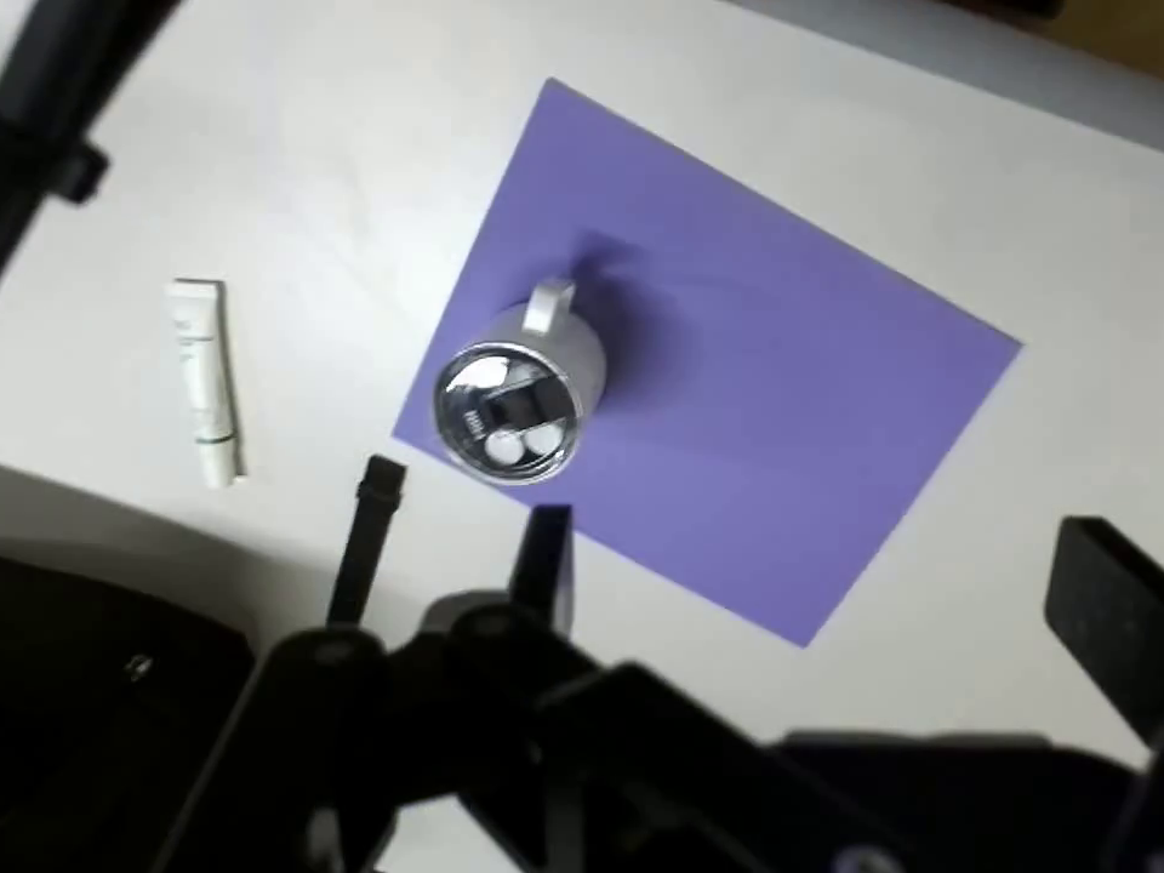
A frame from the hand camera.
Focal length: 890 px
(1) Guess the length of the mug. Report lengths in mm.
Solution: 115 millimetres
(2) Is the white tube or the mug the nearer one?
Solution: The mug
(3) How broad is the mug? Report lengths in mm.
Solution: 76 millimetres
